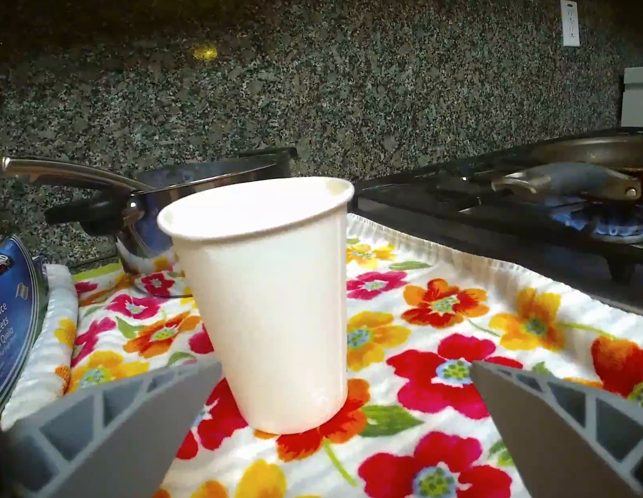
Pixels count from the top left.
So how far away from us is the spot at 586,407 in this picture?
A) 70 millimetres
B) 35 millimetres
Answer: A)
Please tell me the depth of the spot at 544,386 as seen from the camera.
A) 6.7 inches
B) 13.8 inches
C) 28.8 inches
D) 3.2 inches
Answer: D)
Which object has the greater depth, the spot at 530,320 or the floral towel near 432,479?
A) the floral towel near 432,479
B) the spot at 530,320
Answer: B)
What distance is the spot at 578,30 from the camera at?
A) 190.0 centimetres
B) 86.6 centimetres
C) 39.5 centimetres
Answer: B)
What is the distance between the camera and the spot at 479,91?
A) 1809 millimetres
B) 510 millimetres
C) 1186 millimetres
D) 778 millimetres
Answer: D)
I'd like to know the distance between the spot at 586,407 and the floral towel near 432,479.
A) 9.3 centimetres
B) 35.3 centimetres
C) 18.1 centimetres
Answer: A)
